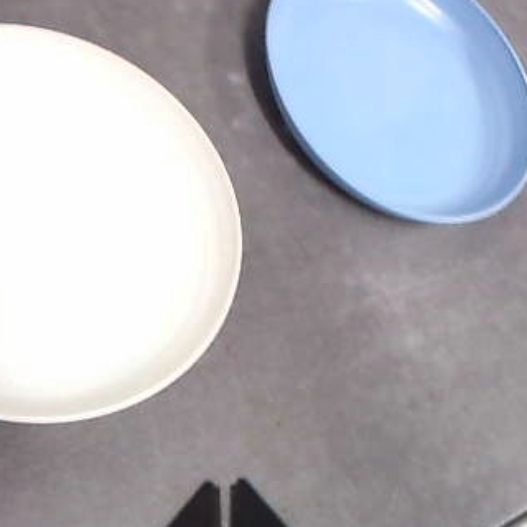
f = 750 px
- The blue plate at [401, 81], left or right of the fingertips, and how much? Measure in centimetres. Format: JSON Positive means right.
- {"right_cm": 11.5}
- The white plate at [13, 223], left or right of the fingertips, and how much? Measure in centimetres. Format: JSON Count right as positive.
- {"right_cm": -10.6}
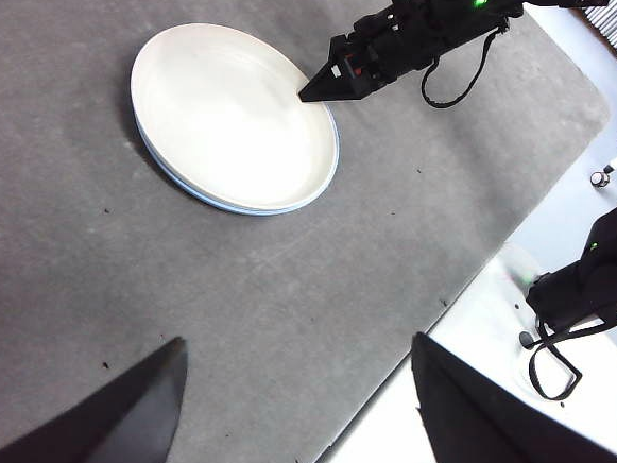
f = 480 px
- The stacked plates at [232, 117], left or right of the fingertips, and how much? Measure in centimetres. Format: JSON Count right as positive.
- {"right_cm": -7.0}
